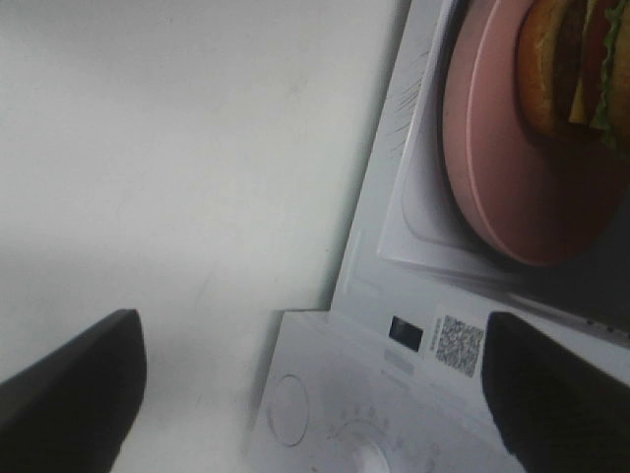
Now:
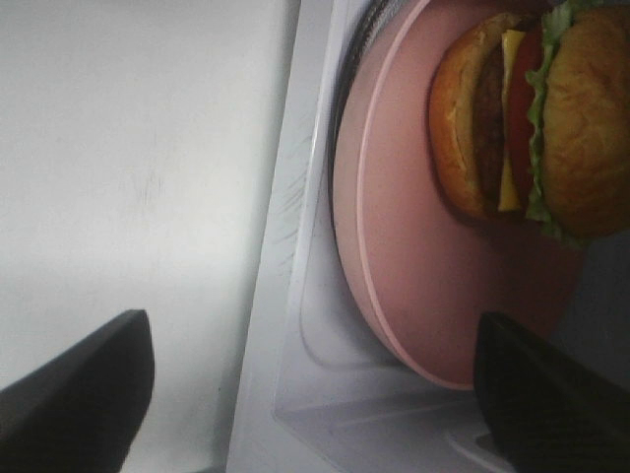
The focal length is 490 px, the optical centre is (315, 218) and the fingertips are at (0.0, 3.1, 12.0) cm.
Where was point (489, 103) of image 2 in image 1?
[571, 37]
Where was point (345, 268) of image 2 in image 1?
[446, 156]
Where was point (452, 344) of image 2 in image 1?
[524, 230]
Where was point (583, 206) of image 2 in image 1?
out of view
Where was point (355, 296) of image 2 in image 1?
[452, 180]
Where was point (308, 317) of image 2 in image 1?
[408, 195]
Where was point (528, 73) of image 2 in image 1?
[606, 11]
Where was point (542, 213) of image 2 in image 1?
[604, 124]
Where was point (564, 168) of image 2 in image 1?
[627, 86]
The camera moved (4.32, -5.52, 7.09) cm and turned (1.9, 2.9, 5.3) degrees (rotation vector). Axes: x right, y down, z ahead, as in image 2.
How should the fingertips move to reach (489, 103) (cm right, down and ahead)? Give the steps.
In image 1: (571, 37)
Lens distortion: small
Without the rotation = (571, 37) rotated by (-1.9, -2.9, -5.3) degrees = (521, 38)
Parallax in y = 38 - 103 = -65 px
Pixels from centre = 38 - 218 = -180 px
Depth = (focal length · move down - pixels from centre · move ahead) / parallax = (490 · (-5.52) - (-180) · 7.09) / (-65) = (-2704.8 - (-1276.2)) / (-65) = -1428.6 / (-65) = 22.0 cm
Right of the camera = (x - centre x) · depth / focal length = (489 - 315) · 22.0 / 490 = 7.8 cm
Down from the camera = (y - centre y) · depth / focal length = (103 - 218) · 22.0 / 490 = -5.2 cm
From the fingertips = (right, down, depth) - fingertips = (7.8, -5.2, 22.0) - (0.0, 3.1, 12.0) = (7.8, -8.3, 10.0) cm
Is that point where the fingertips would close? no
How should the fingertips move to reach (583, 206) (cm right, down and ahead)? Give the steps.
In image 1: out of view, so can't triangulate
Depth ≈ 20.6 cm
Right of the camera ≈ 11.1 cm
Down from the camera ≈ -0.5 cm
From the fingertips = (right, down, depth) - fingertips = (11.1, -0.5, 20.6) - (0.0, 3.1, 12.0) = (11.1, -3.6, 8.6) cm
Is that point where the fingertips would close? no
